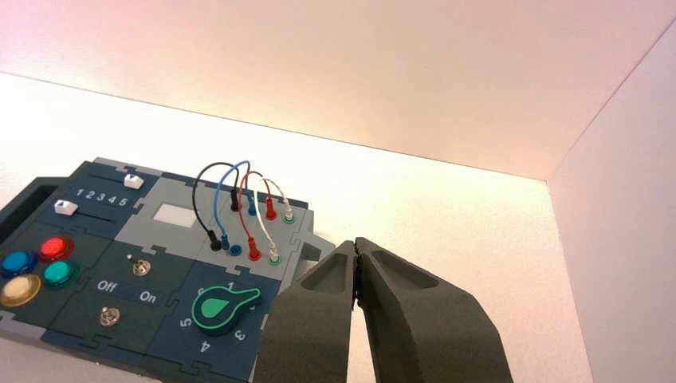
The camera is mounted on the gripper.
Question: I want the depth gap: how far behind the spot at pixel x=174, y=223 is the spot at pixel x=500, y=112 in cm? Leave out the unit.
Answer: 11.9

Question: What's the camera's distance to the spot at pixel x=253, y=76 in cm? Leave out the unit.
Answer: 55.4

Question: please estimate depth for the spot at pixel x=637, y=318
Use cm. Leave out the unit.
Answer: 36.3

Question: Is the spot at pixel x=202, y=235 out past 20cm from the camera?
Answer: yep

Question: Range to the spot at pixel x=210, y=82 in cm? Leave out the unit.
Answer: 57.9

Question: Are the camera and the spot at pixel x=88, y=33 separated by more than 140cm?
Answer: nope

